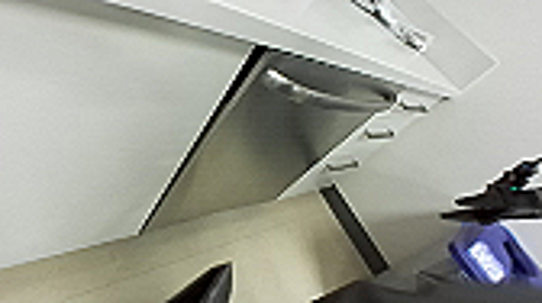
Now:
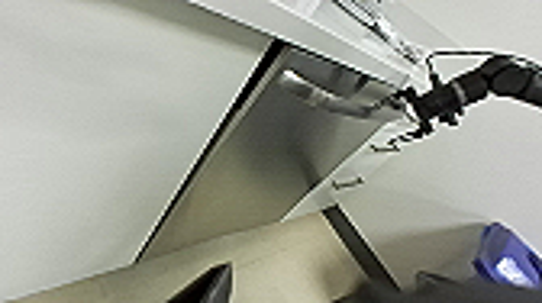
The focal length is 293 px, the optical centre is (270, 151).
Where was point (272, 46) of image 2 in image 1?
[256, 49]
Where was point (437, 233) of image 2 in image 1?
[425, 216]
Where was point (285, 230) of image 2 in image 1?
[282, 207]
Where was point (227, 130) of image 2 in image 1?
[219, 121]
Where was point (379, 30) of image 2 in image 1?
[380, 17]
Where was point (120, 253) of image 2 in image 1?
[127, 224]
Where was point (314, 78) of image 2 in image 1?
[300, 78]
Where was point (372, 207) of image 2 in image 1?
[366, 189]
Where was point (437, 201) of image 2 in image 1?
[427, 185]
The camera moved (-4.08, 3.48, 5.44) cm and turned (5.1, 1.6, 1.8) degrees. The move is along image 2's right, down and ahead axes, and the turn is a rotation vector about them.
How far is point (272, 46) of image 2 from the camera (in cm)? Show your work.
Match in image 1: (256, 49)
Lens distortion: small
Corrected for the turn = (256, 49) rotated by (-5.1, -1.6, -1.8) degrees = (246, 78)
Shift in y = 78 - 46 = 32 px
Pixels from centre = 78 - 151 = -73 px
Depth = (focal length * move down - pixels from centre * move ahead) / shift = (293 * 3.48 - (-73) * 5.44) / 32 = (1019.64 - (-397.12)) / 32 = 1416.76 / 32 = 44.3 cm
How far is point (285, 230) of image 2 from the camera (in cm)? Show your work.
Match in image 1: (282, 207)
Lens distortion: small
Corrected for the turn = (282, 207) rotated by (-5.1, -1.6, -1.8) degrees = (276, 234)
Shift in x = 276 - 285 = -9 px, too small to triangulate
Depth by eye: about 144.8 cm
